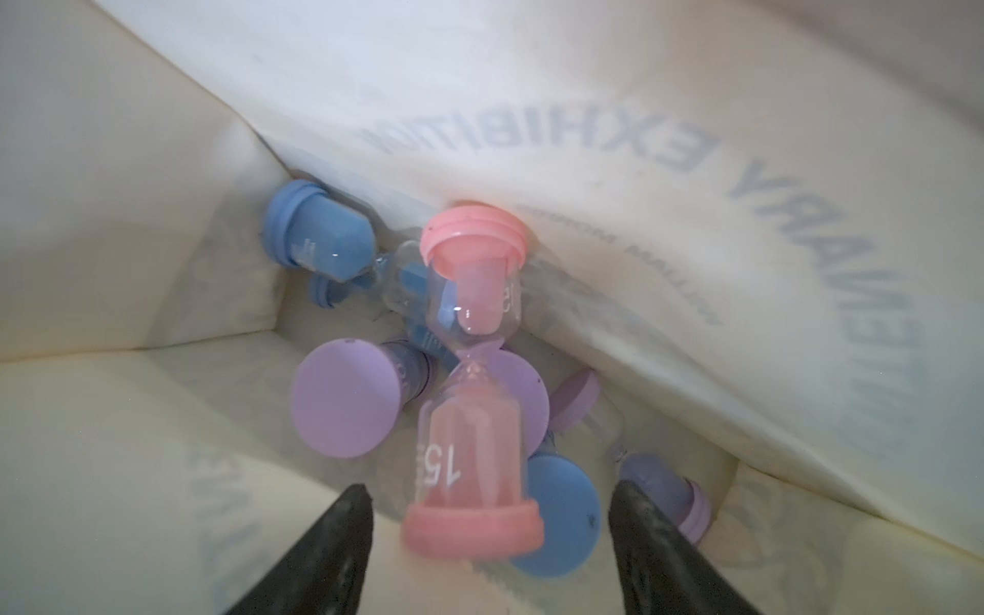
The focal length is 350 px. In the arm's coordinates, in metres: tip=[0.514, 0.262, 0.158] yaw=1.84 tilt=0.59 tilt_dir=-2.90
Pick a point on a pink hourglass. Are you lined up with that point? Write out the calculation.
Pink hourglass: at (471, 404)
Spot straight below the gripper: (492, 502)
Offset right in the picture ≈ -0.007 m
Offset up in the picture ≈ 0.024 m
Picture right, in the arm's axes = (cos(yaw), sin(yaw)) = (cos(1.84), sin(1.84)) = (-0.266, 0.964)
Picture up, in the arm's axes = (-sin(yaw), cos(yaw)) = (-0.964, -0.266)
Move = offset right × picture right + offset up × picture up = -0.007 × (-0.266, 0.964) + 0.024 × (-0.964, -0.266) = (-0.021, -0.013) m
New position = tip + move = (0.514, 0.262) + (-0.021, -0.013) = (0.493, 0.249) m
Length of the move = √((-0.021)² + (-0.013)²) = 0.025 m
Lined up (within 0.02 m)? 0.025 ≥ 0.02, so no
